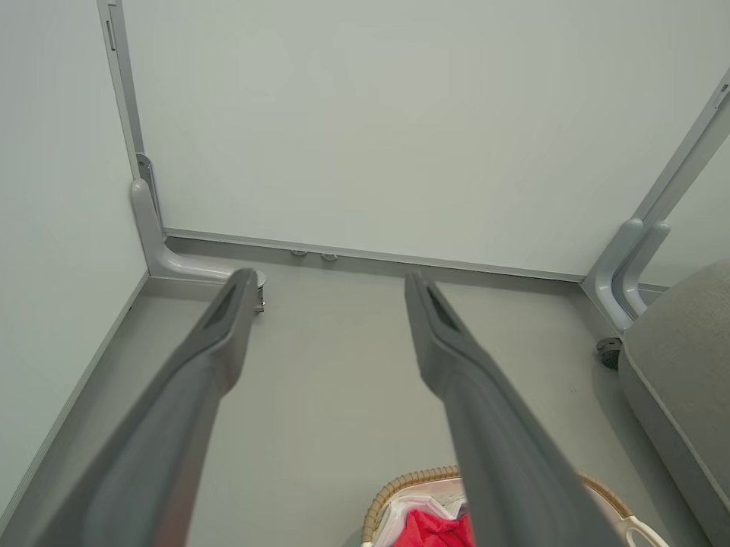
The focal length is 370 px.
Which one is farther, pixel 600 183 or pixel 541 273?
pixel 541 273

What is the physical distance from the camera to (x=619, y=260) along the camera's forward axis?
899mm

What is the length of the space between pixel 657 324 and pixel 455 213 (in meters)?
0.400

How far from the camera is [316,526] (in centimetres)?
48.5

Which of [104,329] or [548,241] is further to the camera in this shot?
[548,241]

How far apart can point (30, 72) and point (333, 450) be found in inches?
24.57

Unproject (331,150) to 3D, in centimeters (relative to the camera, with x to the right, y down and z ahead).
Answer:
(-6.4, -24.1, 72.7)

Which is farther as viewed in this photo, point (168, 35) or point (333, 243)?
point (333, 243)

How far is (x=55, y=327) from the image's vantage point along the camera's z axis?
41.5 centimetres

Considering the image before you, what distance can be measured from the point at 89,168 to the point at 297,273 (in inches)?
19.87

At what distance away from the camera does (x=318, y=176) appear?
75.9 centimetres

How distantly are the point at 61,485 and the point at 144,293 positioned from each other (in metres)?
0.413

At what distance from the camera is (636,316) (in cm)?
86.5

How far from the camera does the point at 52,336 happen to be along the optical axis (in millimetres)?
410

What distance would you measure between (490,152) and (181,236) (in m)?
0.692

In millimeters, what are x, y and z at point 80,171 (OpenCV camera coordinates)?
(-377, -138, 450)

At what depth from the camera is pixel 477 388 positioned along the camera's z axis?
0.256 ft

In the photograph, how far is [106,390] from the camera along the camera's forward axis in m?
0.573

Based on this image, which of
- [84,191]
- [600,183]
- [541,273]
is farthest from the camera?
[541,273]

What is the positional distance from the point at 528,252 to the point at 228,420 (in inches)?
29.02

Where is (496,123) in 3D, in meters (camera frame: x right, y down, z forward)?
(0.239, -0.274, 0.712)

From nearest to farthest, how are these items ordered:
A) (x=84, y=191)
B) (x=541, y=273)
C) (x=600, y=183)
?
(x=84, y=191) → (x=600, y=183) → (x=541, y=273)

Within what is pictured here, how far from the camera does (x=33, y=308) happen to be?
14.66 inches
